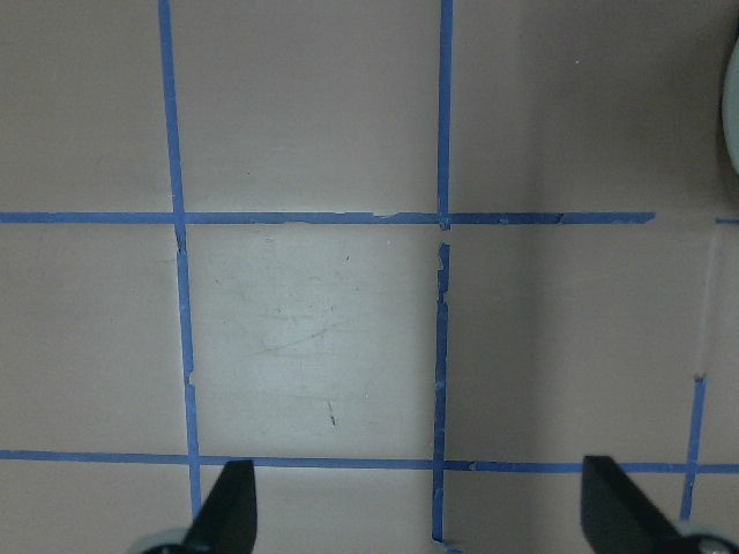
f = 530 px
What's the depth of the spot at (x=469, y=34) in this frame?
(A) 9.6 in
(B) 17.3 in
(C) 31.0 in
B

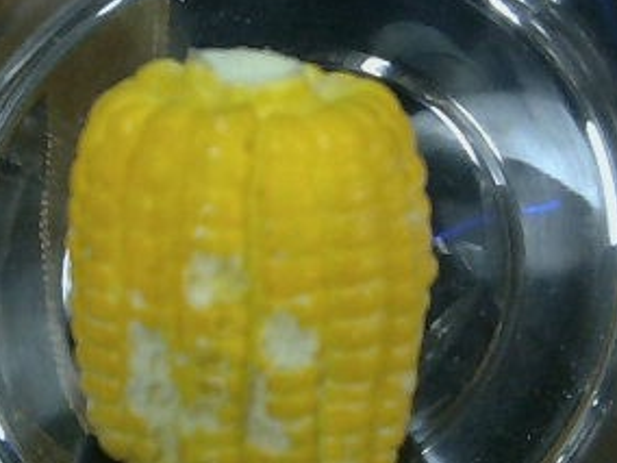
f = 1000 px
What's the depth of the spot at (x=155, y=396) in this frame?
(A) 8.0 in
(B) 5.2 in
B

